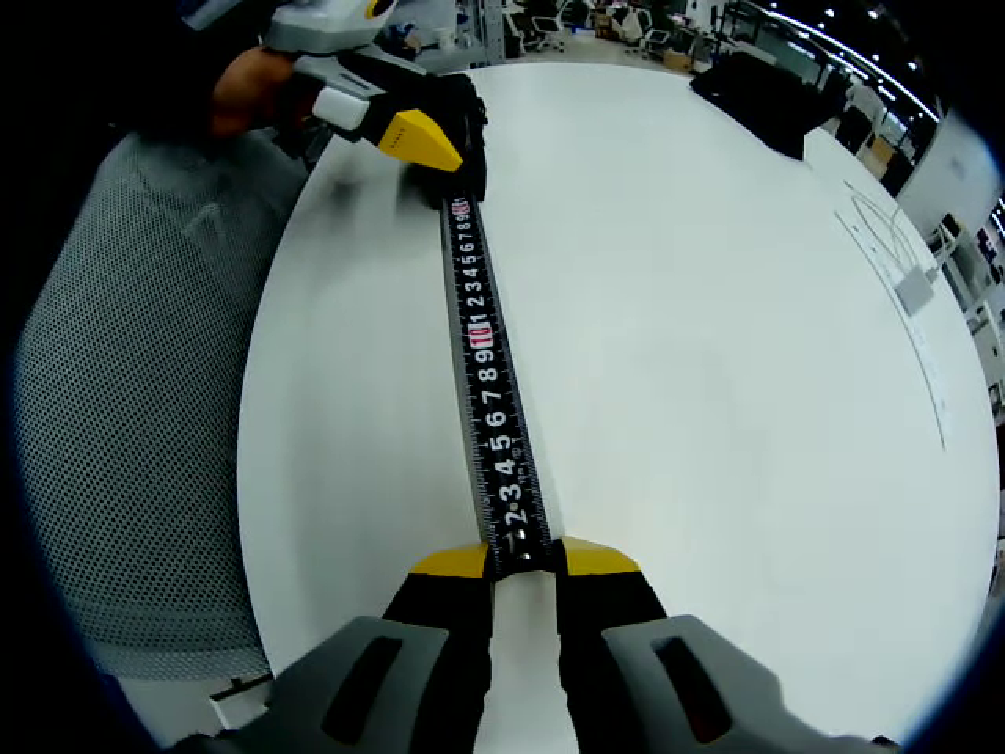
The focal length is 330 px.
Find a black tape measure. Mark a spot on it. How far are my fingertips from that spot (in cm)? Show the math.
Where the fingertips would meet: at (526, 538), depth ~ 12.5 cm
Black tape measure: at (500, 456), depth ~ 12.8 cm
Forward = object depth - fingertip depth = 12.8 - 12.5 = 0.3 cm
Right of the fingertips ~ -1.0 cm
Down from the fingertips ~ -3.4 cm
Total distance = sqrt(forward**2 + right**2 + down**2) = sqrt(0.3**2 + (-1.0)**2 + (-3.4)**2) = 3.6 cm
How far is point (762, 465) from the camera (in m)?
0.13
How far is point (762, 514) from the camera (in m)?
0.12
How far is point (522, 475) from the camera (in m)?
0.12
